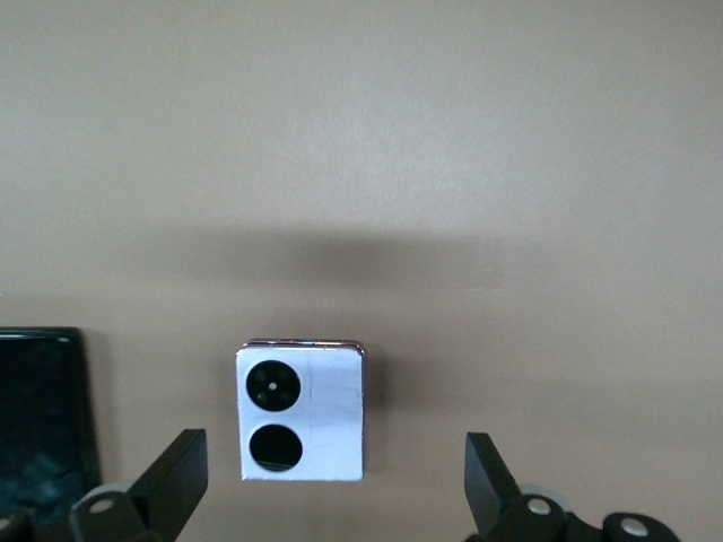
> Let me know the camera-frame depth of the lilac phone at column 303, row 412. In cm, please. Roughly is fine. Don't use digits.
twenty-seven centimetres
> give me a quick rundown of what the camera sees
A small pale folding phone with two round black lenses sits on a plain beige surface. A glossy black object with rounded corners is partly in view at the left edge. Two dark gripper fingers poke in from the bottom.
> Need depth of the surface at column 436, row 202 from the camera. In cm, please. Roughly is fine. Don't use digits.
twenty-six centimetres
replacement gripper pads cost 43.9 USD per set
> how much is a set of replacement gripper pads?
43.9 USD per set
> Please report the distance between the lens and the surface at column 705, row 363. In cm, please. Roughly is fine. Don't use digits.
twenty-seven centimetres
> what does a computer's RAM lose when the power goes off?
Ordinary RAM loses all the data it was holding, since it's volatile.
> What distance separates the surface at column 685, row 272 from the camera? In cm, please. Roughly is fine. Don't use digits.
twenty-six centimetres
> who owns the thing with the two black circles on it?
Can't tell who owns it from a photo.
